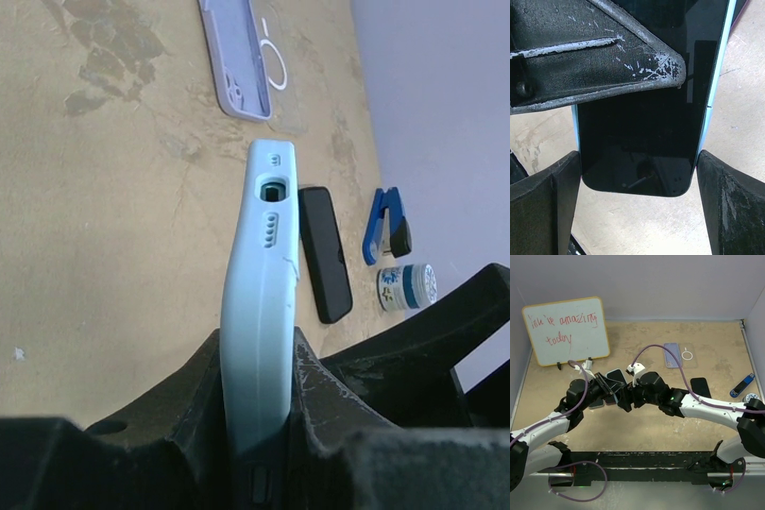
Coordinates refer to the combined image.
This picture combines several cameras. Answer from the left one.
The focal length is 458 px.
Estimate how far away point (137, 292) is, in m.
0.29
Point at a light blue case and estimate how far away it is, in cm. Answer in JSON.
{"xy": [259, 266], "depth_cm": 8.2}
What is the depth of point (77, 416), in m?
0.24
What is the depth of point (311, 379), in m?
0.10
